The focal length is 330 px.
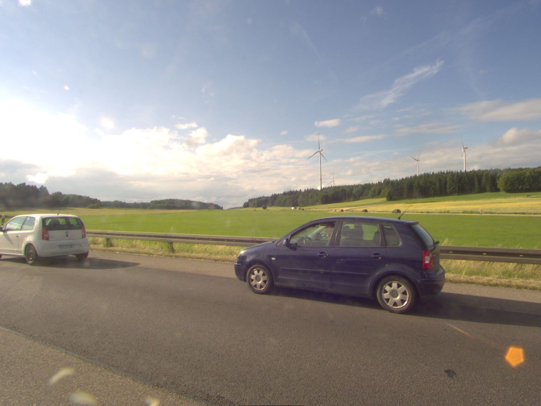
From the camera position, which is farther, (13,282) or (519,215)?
(519,215)

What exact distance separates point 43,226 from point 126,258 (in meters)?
2.53

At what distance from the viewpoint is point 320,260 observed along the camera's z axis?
548 cm

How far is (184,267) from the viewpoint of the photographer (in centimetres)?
915

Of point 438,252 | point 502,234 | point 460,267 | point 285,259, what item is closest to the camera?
point 438,252

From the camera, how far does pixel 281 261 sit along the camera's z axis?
599cm

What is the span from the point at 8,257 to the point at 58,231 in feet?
10.2

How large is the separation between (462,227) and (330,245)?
53.2 m

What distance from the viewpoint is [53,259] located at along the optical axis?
1073 cm

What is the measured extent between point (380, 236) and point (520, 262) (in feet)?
11.8

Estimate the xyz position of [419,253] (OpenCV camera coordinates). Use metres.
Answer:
(2.19, 0.71, 4.83)

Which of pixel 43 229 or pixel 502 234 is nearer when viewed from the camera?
pixel 43 229

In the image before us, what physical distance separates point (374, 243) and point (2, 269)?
9564 millimetres

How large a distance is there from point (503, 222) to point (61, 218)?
6868 cm

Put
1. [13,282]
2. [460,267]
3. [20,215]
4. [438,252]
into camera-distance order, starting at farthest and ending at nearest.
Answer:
[460,267] > [20,215] > [13,282] > [438,252]

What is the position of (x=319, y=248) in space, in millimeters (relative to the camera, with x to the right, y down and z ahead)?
(837, 753, 5639)

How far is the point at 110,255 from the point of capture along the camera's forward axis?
11906 millimetres

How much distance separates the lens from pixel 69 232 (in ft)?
33.2

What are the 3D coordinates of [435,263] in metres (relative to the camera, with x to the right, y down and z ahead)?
(2.44, 0.85, 4.87)

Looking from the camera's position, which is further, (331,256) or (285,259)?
(285,259)

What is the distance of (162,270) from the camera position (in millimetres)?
8755

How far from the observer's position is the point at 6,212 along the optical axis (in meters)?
19.9

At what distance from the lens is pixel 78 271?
867 centimetres
